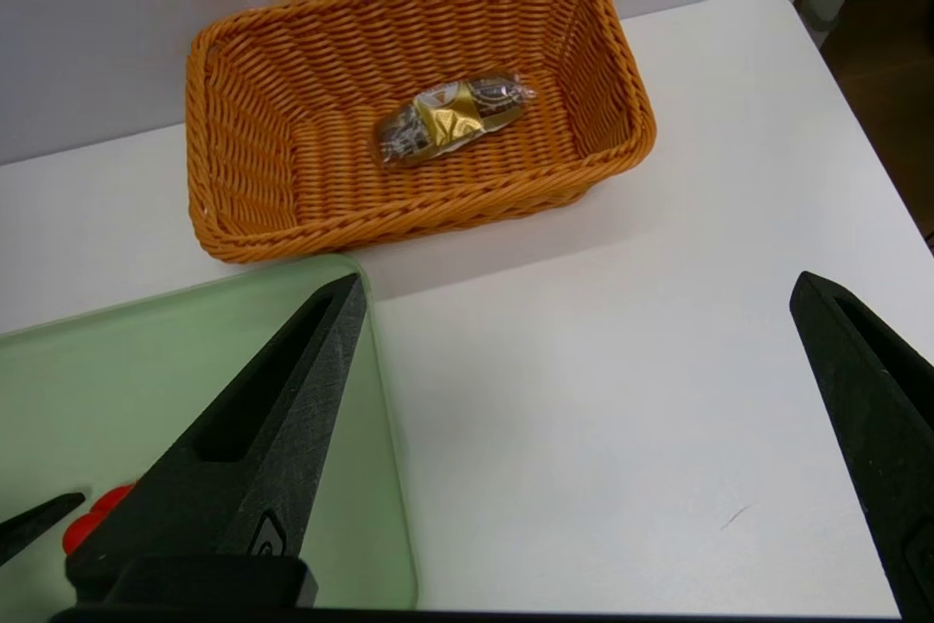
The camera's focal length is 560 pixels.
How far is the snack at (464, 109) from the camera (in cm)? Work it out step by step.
Actual size ~ 12.1 cm
Edge pixels: (375, 146), (523, 85)
Apparent size = sqrt((523 - 375)**2 + (146 - 85)**2) = 160 px
Depth = focal length * actual size / apparent size = 560 * 12.1 / 160 = 42.4 cm
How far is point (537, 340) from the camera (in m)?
0.402
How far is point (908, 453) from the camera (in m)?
0.078
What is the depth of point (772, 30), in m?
0.498
